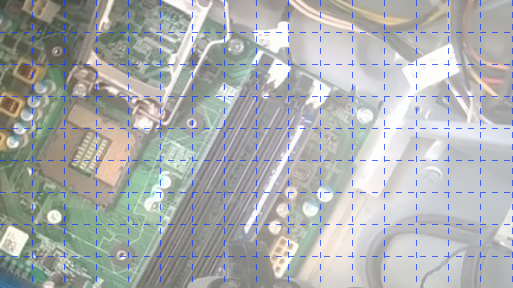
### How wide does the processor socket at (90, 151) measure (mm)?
41

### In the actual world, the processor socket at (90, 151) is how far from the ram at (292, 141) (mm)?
98

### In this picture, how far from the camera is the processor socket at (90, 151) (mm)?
213

